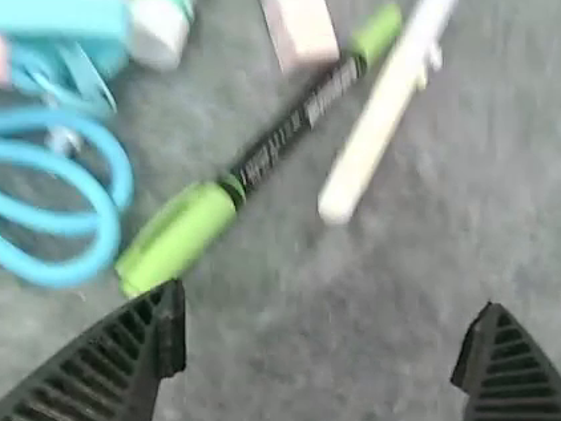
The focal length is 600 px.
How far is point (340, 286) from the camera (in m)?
0.193
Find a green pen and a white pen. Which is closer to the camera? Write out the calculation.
Green pen: pixel (251, 171), depth ≈ 18.6 cm
White pen: pixel (400, 67), depth ≈ 21.0 cm
Depths: 18.6 < 21.0
Closer: green pen
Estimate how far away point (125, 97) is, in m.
0.189
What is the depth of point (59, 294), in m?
0.169
